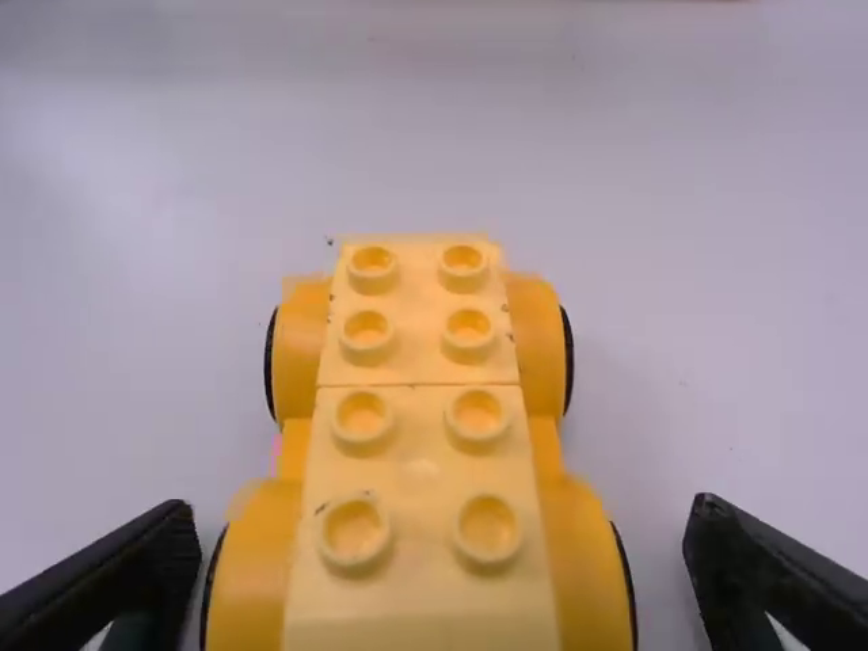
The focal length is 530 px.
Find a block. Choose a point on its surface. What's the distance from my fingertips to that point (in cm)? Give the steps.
Where the fingertips would meet: at (439, 526), depth ~ 9.5 cm
Block: at (417, 555), depth ~ 6.6 cm
Ahead = object depth - fingertip depth = 6.6 - 9.5 = -2.9 cm
Right of the fingertips ~ -0.3 cm
Down from the fingertips ~ -0.7 cm
Straight-line distance = sqrt(ahead**2 + right**2 + down**2) = sqrt((-2.9)**2 + (-0.3)**2 + (-0.7)**2) = 3.0 cm
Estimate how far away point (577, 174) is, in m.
0.192
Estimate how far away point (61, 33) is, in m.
0.278
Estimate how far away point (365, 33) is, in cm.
28.0
